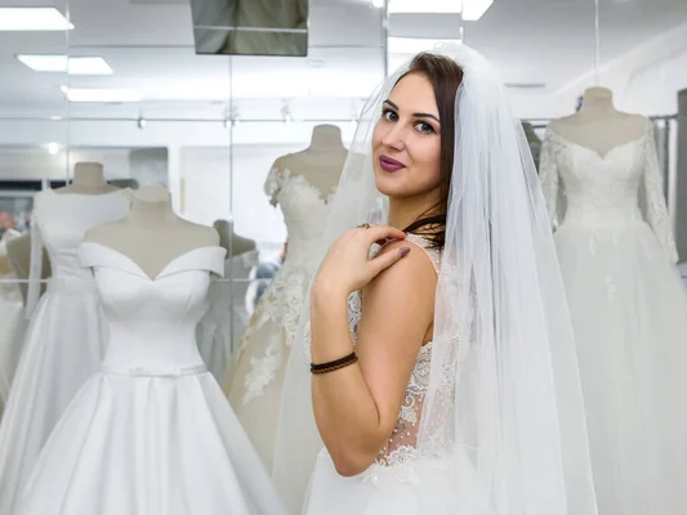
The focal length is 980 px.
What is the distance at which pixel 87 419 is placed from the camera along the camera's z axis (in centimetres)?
297

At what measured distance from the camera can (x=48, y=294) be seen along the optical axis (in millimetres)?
3679

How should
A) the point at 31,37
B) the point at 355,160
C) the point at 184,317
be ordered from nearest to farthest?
the point at 355,160, the point at 184,317, the point at 31,37

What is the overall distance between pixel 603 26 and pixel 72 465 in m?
2.68

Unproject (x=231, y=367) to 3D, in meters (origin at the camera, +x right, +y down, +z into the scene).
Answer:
(-0.43, 0.42, 3.74)

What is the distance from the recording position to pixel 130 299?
306cm

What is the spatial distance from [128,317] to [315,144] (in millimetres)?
1099

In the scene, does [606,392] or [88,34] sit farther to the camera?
[88,34]

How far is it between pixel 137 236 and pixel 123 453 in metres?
0.69

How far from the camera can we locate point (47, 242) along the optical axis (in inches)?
144

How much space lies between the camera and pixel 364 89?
4.07 m

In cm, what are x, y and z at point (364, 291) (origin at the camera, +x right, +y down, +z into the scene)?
(3, 6, 166)

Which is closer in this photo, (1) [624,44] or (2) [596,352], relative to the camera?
(2) [596,352]

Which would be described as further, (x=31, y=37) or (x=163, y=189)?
(x=31, y=37)

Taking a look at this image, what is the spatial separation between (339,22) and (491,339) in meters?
2.59

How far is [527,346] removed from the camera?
1.70 m

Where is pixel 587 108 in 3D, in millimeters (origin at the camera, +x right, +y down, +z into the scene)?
(921, -563, 3712)

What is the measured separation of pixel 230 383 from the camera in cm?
368

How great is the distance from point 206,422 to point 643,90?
7.41 ft

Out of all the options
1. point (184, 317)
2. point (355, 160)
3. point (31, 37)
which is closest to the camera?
point (355, 160)

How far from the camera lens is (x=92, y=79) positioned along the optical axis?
398 cm

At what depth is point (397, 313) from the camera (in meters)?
1.59

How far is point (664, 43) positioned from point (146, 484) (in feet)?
8.81
